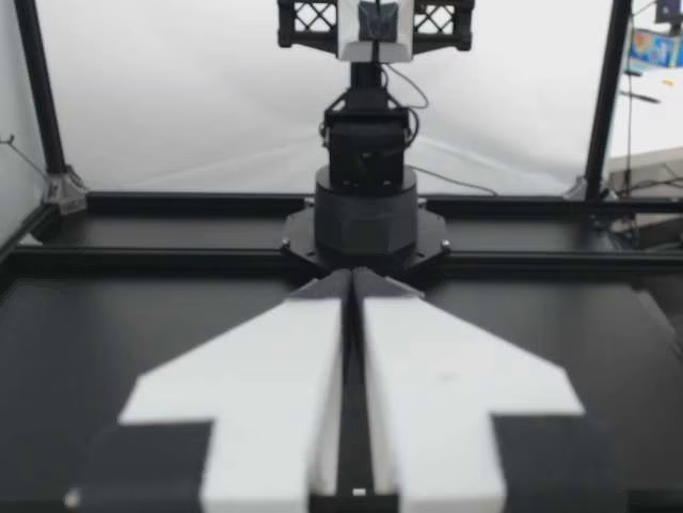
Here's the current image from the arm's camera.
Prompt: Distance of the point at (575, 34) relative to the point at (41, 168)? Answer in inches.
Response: Around 27.9 inches, point to point.

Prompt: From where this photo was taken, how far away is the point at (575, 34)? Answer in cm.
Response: Approximately 86.7 centimeters.

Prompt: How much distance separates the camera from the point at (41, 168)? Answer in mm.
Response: Close to 882 millimeters.

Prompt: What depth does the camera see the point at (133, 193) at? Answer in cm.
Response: Estimated at 90.9 centimeters.

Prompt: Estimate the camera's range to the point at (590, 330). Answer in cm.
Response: 66.4 centimeters.

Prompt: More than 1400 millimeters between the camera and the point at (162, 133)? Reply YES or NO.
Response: NO

